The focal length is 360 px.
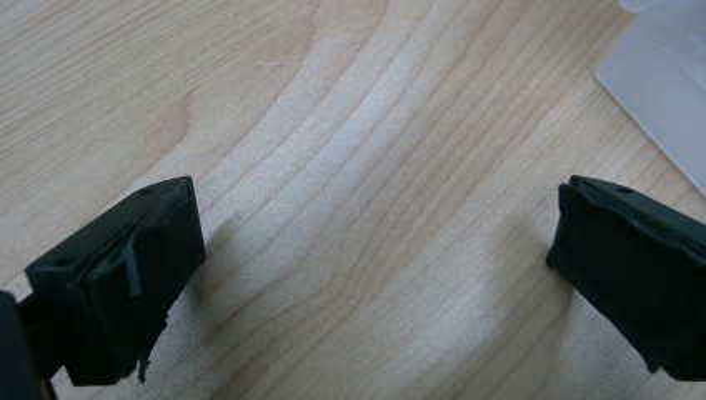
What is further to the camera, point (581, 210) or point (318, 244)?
point (318, 244)

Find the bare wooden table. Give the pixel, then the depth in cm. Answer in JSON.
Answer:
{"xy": [350, 150], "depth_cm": 10.8}

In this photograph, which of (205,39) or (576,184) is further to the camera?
(205,39)

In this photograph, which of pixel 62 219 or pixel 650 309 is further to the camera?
pixel 62 219

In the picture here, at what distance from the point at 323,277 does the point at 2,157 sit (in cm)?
10.2

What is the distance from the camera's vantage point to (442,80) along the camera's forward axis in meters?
0.118

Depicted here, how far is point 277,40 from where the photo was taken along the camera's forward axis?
4.86 inches

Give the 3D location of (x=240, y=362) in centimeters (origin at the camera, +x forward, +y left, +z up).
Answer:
(8.6, 2.7, -3.9)

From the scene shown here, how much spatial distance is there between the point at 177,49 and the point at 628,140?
148mm

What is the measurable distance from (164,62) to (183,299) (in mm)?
79

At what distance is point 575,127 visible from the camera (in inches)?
4.38

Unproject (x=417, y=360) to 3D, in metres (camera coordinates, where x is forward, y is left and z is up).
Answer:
(0.086, -0.015, -0.038)

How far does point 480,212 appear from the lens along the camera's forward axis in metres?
0.101

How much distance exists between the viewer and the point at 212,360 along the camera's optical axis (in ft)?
0.281

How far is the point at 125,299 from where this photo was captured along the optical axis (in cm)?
6.1

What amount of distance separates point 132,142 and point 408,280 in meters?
0.091

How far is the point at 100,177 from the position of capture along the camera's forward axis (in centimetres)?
10.4

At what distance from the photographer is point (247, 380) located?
84 millimetres
